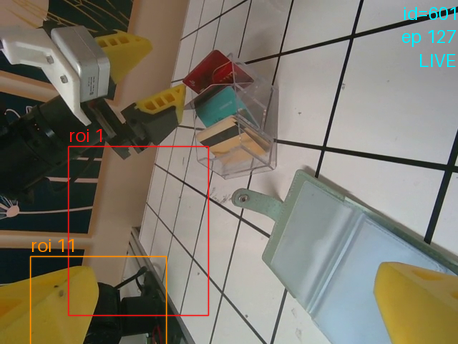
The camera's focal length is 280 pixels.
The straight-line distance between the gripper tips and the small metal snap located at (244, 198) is 8 in.
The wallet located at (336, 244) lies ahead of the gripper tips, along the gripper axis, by 4 in.
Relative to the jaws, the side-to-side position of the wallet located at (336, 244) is 3 in right.
